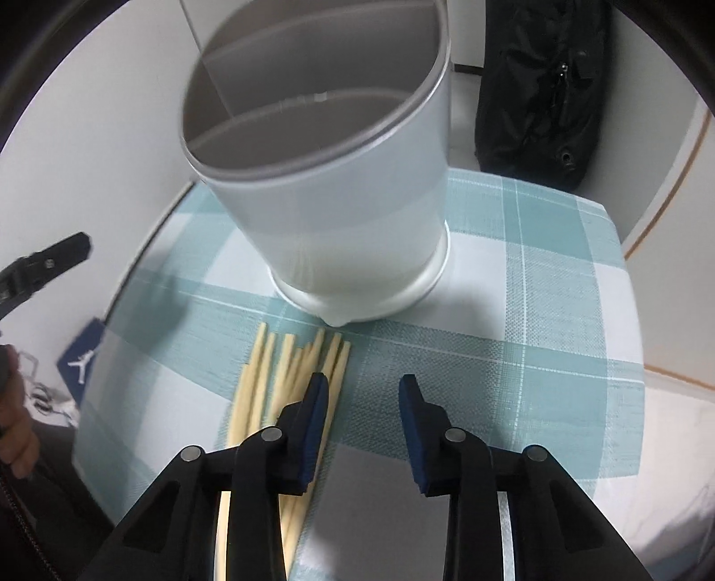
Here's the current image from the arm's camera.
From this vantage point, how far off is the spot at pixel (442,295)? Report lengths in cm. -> I'd say 15.4 cm.
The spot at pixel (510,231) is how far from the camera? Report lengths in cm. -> About 16.9 cm from the camera.
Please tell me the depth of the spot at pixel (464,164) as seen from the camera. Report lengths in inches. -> Around 33.0 in.
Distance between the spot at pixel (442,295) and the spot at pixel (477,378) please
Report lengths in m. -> roughly 0.051 m
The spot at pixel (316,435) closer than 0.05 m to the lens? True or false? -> false
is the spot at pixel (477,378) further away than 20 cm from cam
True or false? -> false
